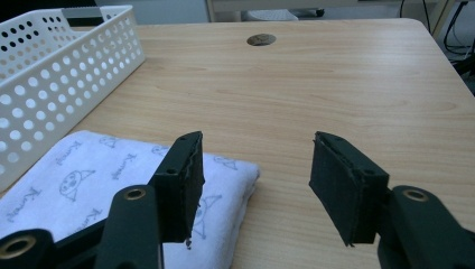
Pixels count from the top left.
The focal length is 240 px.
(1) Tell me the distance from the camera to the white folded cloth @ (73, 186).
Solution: ~19 cm
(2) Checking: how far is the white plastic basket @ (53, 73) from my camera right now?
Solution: ~25 cm
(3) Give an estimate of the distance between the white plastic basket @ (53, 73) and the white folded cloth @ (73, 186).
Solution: ~14 cm
